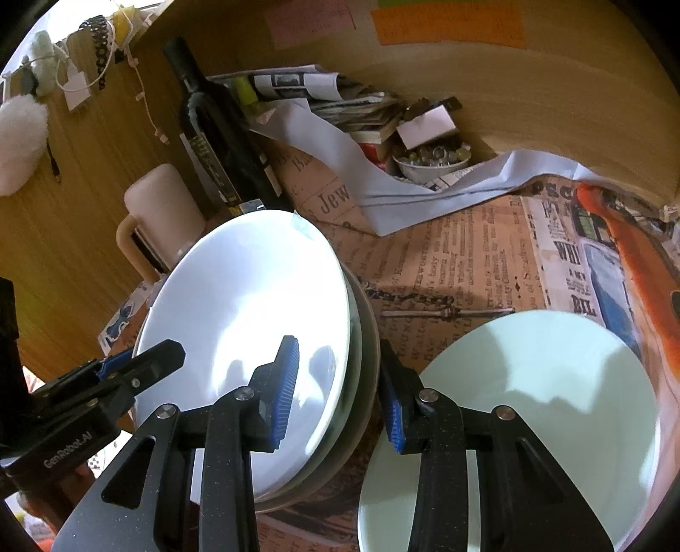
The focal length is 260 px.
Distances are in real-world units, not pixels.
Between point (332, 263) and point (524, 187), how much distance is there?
0.325m

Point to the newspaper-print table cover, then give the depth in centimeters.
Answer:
(468, 255), 21.5 centimeters

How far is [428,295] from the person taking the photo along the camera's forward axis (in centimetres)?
19.6

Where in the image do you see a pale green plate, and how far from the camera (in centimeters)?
[531,403], 10.7 centimeters

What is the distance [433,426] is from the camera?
0.208 ft

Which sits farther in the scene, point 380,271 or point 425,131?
point 425,131

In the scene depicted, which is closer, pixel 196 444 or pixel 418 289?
pixel 196 444

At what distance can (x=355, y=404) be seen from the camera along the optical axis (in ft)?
0.298

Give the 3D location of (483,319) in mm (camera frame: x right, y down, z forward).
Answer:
(111, 28, 167)

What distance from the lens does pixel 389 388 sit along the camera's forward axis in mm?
87

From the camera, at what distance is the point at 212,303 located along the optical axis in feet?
0.525

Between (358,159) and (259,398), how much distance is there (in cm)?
28.2

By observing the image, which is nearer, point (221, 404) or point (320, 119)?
point (221, 404)

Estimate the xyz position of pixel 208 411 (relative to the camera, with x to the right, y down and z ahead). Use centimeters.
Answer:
(-4.0, 4.3, 7.2)

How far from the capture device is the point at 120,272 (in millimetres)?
278

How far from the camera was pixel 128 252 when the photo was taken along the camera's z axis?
23.8cm

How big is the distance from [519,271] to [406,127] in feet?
0.703

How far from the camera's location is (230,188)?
266mm

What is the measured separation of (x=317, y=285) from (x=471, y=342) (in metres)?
0.087
